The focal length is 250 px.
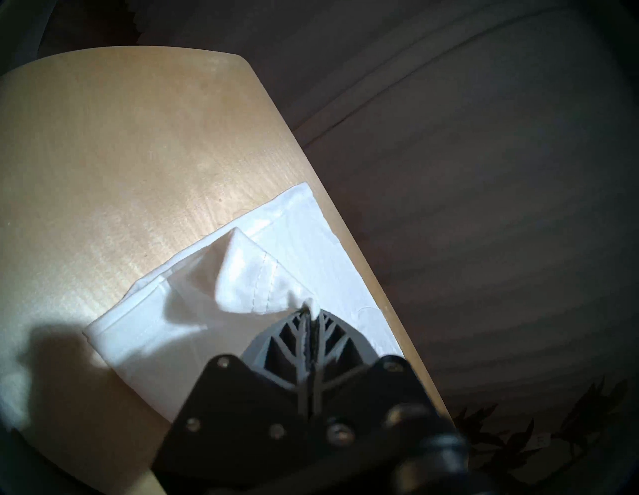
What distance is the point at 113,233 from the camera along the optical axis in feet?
0.507

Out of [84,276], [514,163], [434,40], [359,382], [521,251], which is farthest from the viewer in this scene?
[521,251]

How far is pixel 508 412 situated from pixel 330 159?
1658 mm

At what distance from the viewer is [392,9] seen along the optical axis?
1.987ft

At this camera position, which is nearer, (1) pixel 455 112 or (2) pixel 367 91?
(1) pixel 455 112

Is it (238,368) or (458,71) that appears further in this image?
(458,71)

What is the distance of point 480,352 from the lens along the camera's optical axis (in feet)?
3.376

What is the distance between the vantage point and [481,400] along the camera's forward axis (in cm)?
116.4

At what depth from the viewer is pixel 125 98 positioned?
182 millimetres

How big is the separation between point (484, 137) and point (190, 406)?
2.981 feet

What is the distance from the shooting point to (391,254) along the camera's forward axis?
0.994 meters

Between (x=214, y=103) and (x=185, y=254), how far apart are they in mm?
198

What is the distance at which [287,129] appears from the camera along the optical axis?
1.253 feet

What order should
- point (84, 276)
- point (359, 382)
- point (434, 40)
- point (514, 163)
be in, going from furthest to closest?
point (514, 163) > point (434, 40) > point (84, 276) > point (359, 382)

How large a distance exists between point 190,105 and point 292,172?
15.7 centimetres

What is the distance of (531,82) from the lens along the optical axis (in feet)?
1.800

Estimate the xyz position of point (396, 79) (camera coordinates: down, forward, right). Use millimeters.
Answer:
(-530, 706, 244)

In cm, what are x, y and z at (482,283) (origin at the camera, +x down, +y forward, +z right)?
(13.9, 88.9, 62.8)

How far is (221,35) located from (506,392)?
2.117 meters

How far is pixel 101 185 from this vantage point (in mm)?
155

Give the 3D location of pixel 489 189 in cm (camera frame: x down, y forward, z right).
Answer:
(-18.9, 74.0, 55.3)

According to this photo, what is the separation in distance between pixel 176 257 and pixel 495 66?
2.997ft

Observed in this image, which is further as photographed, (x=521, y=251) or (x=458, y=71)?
(x=521, y=251)
